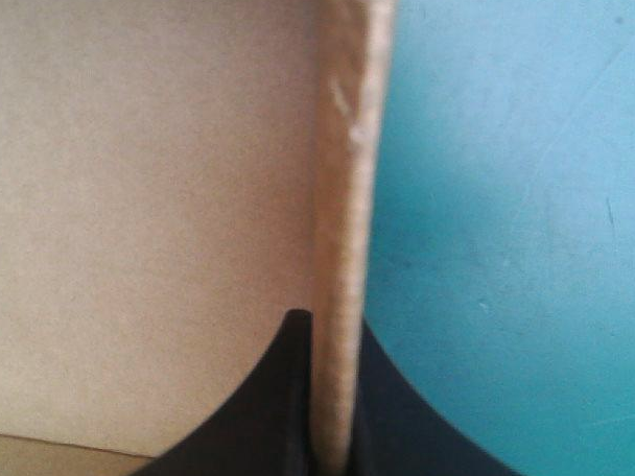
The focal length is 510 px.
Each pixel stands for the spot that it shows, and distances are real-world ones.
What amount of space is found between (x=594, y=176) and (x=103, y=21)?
0.493 feet

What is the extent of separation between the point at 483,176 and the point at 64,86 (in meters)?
0.130

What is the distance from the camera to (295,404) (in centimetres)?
8.1

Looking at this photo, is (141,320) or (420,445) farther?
(141,320)

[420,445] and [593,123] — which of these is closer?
[420,445]

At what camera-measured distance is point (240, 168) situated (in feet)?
0.520

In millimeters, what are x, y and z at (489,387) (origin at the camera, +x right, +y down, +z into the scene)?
(57, 50, 175)

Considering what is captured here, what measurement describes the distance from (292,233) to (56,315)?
9.0 cm

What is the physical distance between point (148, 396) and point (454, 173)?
131 mm

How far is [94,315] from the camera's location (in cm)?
18.1

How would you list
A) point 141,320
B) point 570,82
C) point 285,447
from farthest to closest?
point 141,320, point 570,82, point 285,447

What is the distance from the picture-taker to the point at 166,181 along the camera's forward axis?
163mm

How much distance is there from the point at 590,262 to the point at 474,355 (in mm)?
46

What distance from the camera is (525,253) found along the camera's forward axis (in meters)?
0.160

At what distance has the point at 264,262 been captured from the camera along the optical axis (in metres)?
0.167

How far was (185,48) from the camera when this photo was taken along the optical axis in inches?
5.87

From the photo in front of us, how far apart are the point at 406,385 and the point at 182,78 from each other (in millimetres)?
111

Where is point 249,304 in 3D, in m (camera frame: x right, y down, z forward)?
(-0.023, 0.022, 0.173)

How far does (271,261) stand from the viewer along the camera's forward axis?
0.167 metres

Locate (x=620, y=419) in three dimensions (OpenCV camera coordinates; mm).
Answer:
(99, 59, 173)

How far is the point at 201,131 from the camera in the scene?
15.6 centimetres

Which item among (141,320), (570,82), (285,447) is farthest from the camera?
(141,320)
